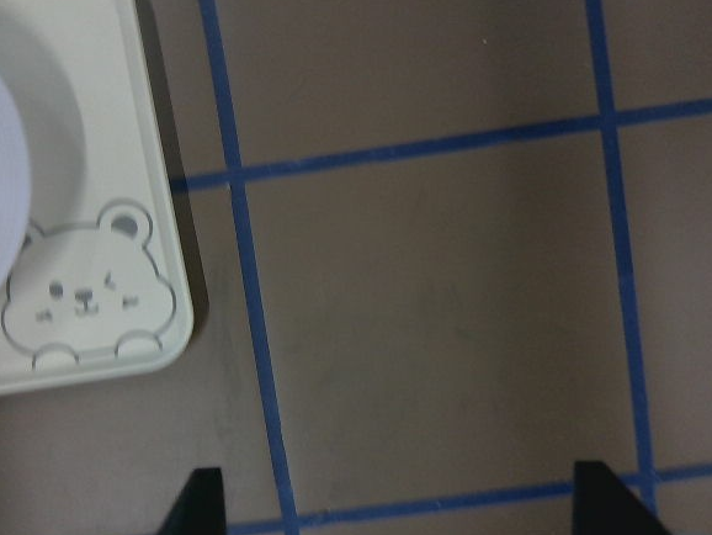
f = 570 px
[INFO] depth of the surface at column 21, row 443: 14.5 inches
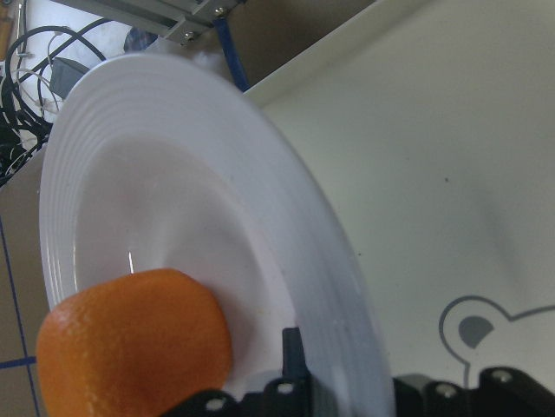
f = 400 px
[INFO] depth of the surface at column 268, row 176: 4.6 inches
